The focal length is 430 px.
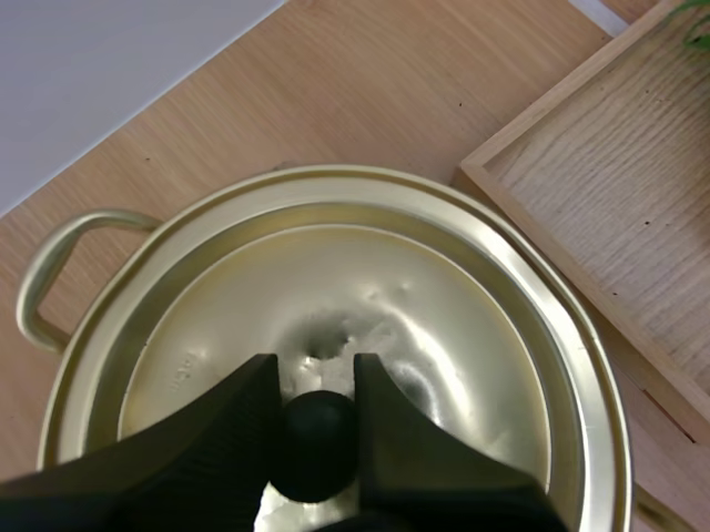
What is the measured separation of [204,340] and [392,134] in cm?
14.5

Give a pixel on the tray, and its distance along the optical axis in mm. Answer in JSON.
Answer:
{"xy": [598, 200], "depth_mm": 205}

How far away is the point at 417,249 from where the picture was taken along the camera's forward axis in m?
0.142

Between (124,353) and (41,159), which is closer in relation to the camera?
(124,353)

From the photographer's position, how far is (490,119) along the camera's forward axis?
0.228 m

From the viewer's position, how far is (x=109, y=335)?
0.451 ft

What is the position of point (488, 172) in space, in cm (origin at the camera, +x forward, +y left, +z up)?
(21.0, -6.1, 4.5)

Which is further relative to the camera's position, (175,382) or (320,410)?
(175,382)

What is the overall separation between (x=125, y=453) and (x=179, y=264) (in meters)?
0.083

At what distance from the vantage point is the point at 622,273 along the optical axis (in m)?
0.197

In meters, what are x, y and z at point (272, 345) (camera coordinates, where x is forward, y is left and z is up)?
(0.138, 0.029, -0.026)

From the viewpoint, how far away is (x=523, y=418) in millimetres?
132

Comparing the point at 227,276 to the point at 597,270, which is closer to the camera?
the point at 227,276

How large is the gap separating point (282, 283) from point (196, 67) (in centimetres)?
17.1

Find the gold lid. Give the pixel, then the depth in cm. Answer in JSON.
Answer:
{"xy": [444, 321], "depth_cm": 13.7}

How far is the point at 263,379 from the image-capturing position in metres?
0.110

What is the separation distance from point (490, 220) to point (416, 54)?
14.3 centimetres

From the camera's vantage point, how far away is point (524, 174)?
0.689ft

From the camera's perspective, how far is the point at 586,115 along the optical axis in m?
0.214
